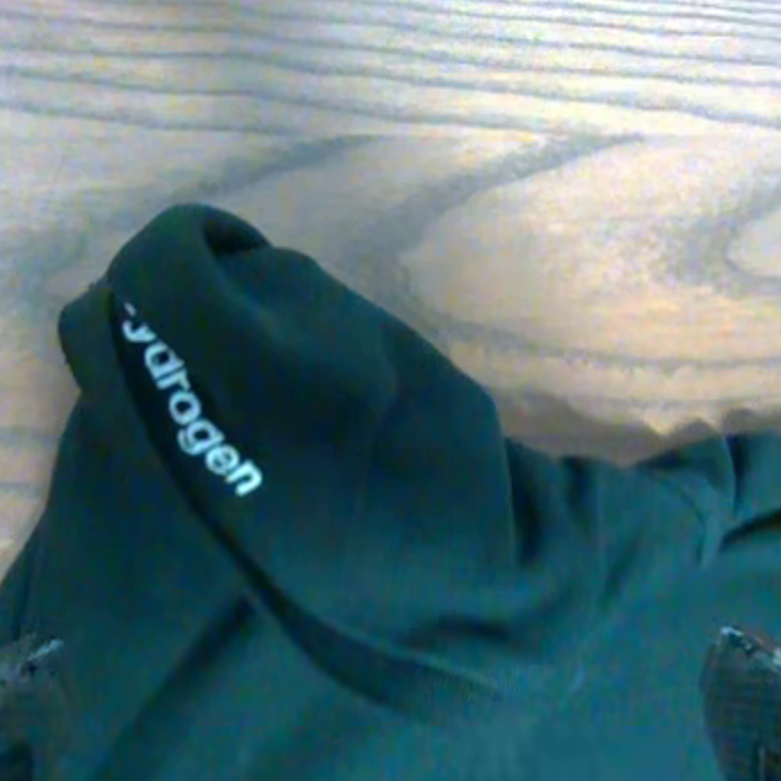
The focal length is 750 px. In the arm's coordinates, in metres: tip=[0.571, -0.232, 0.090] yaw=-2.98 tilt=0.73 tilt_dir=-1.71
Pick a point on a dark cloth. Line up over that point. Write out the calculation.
Dark cloth: pixel (409, 565)
Where the gripper would land: (301, 634)
Offset right in the image ≈ 0.021 m
Offset up in the image ≈ 0.015 m
Image right, in the arm's axes = (cos(yaw), sin(yaw)) = (cos(-2.98), sin(-2.98)) = (-0.987, -0.161)
Image up, in the arm's axes = (-sin(yaw), cos(yaw)) = (0.161, -0.987)
Move = offset right × image right + offset up × image up = 0.021 × (-0.987, -0.161) + 0.015 × (0.161, -0.987) = (-0.018, -0.018) m
Goal = tip + move = (0.571, -0.232) + (-0.018, -0.018) = (0.553, -0.250) m
Length of the move = √((-0.018)² + (-0.018)²) = 0.025 m
Lined up already (within 0.02 m)? 0.025 ≥ 0.02, so no
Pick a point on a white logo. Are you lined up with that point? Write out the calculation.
White logo: pixel (192, 419)
Where the gripper would land: (301, 634)
Offset right in the image ≈ -0.027 m
Offset up in the image ≈ 0.044 m
Image right, in the arm's axes = (cos(yaw), sin(yaw)) = (cos(-2.98), sin(-2.98)) = (-0.987, -0.161)
Image up, in the arm's axes = (-sin(yaw), cos(yaw)) = (0.161, -0.987)
Move = offset right × image right + offset up × image up = -0.027 × (-0.987, -0.161) + 0.044 × (0.161, -0.987) = (0.034, -0.039) m
Goal = tip + move = (0.571, -0.232) + (0.034, -0.039) = (0.605, -0.271) m
Length of the move = √(0.034² + (-0.039)²) = 0.052 m
Lined up (within 0.02 m)? 0.052 ≥ 0.02, so no
